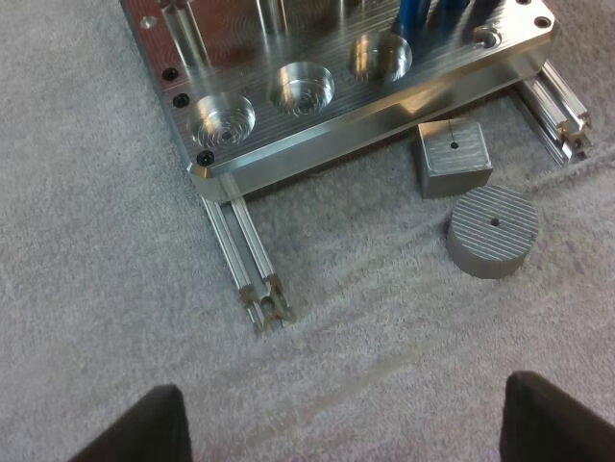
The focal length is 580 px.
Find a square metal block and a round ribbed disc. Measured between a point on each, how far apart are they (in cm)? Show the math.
Square metal block: at (454, 163), depth ≈ 35.9 cm
Round ribbed disc: at (494, 221), depth ≈ 34.4 cm
Difference in the image plane ≈ 4.2 cm
Depth difference = 35.9 - 34.4 = 1.5 cm
Distance = √(difference in the image plane² + depth difference²) = √(4.2² + 1.5²) = 4.5 cm
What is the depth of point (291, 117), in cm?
34.8
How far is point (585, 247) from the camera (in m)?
0.36
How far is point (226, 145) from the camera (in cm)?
34.5
